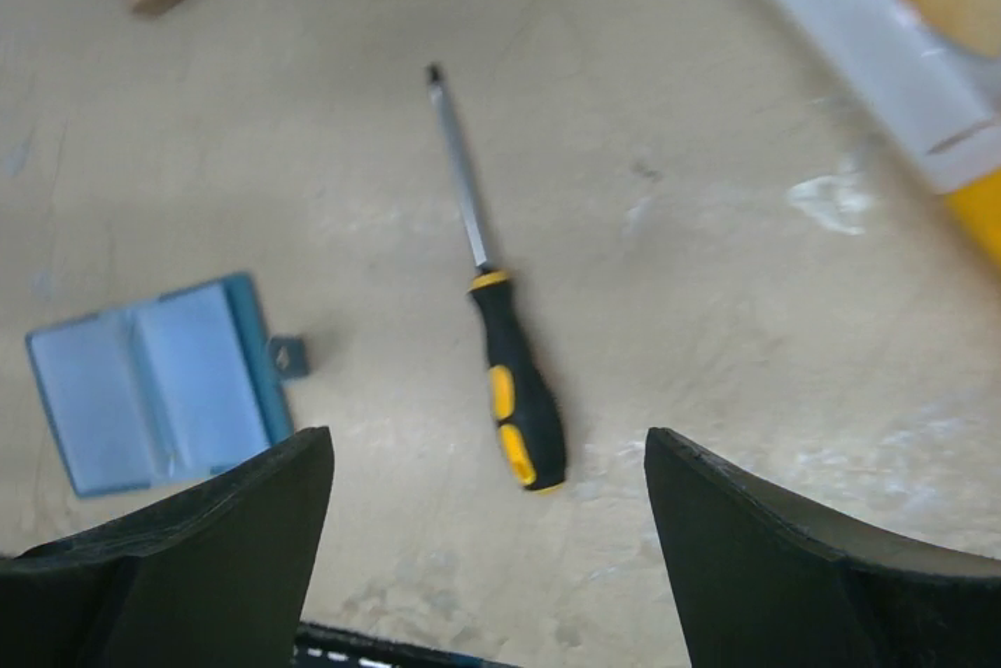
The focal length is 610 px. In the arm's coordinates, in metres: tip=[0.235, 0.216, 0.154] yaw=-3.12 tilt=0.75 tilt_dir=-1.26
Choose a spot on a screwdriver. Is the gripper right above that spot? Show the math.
Screwdriver: at (522, 405)
Where the gripper would land: (569, 365)
Offset right in the image ≈ -0.016 m
Offset up in the image ≈ -0.015 m
Image right, in the arm's axes = (cos(yaw), sin(yaw)) = (cos(-3.12), sin(-3.12)) = (-1.000, -0.022)
Image up, in the arm's axes = (-sin(yaw), cos(yaw)) = (0.022, -1.000)
Move = offset right · image right + offset up · image up = -0.016 · (-1.000, -0.022) + (-0.015) · (0.022, -1.000) = (0.016, 0.015) m
Target = tip + move = (0.235, 0.216) + (0.016, 0.015) = (0.251, 0.231) m
Length of the move = √(0.016² + 0.015²) = 0.022 m
Lined up (within 0.02 m)? 0.022 ≥ 0.02, so no
